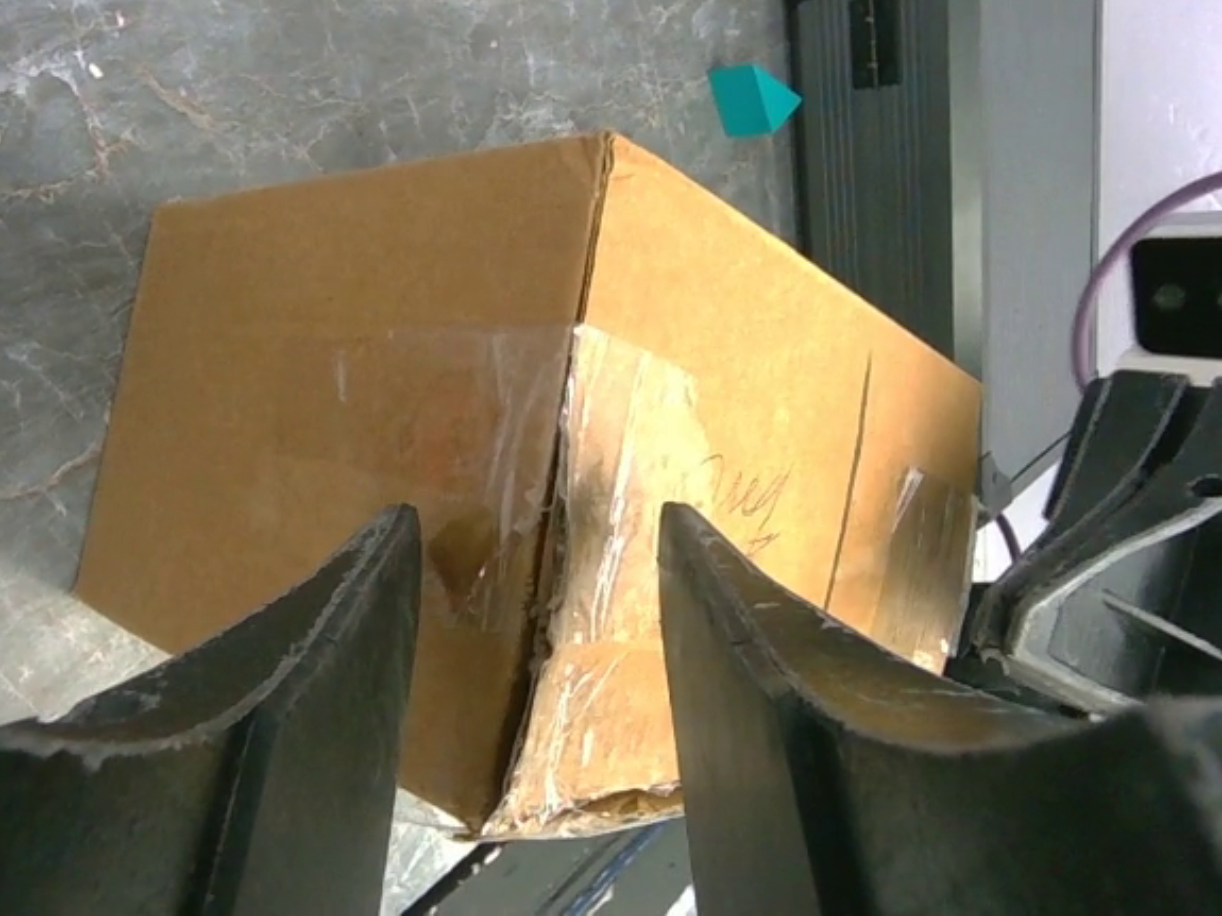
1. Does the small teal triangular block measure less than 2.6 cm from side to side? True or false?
false
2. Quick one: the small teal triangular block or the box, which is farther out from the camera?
the small teal triangular block
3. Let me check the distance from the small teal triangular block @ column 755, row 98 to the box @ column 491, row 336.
around 32.8 cm
